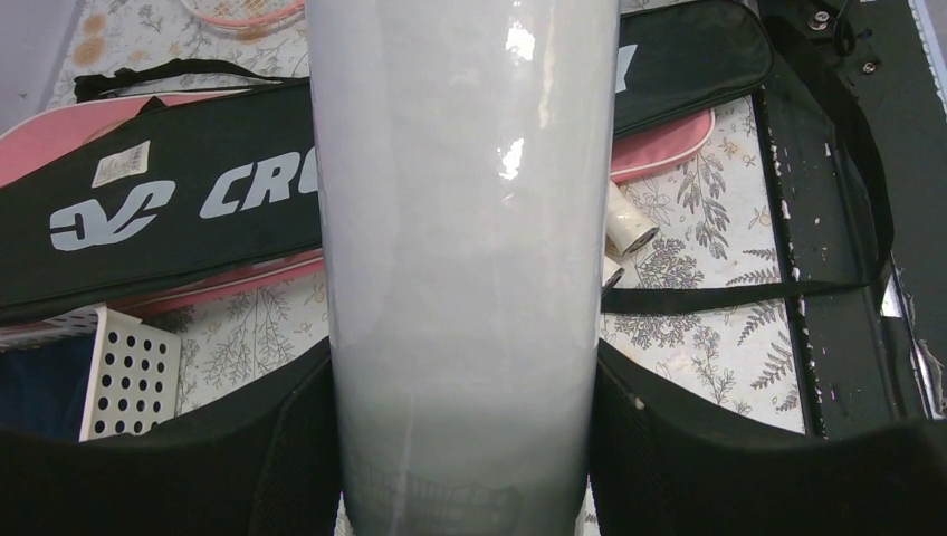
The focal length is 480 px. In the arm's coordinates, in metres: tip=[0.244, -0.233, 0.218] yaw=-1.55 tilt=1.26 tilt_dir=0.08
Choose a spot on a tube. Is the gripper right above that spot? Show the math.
Tube: pixel (465, 86)
Spot straight below the gripper: (468, 333)
Error right in the picture: about 0.016 m
Error up in the picture: about 0.018 m
Picture right, in the arm's axes = (cos(yaw), sin(yaw)) = (cos(-1.55), sin(-1.55)) = (0.021, -1.000)
Picture up, in the arm's axes = (-sin(yaw), cos(yaw)) = (1.000, 0.021)
Move = error right * picture right + error up * picture up = 0.016 * (0.021, -1.000) + 0.018 * (1.000, 0.021) = (0.018, -0.016) m
New position = tip + move = (0.244, -0.233) + (0.018, -0.016) = (0.262, -0.249) m
Distance to move = sqrt(0.018^2 + (-0.016)^2) = 0.024 m
Lined up (within 0.02 m)? 0.024 >= 0.02, so no
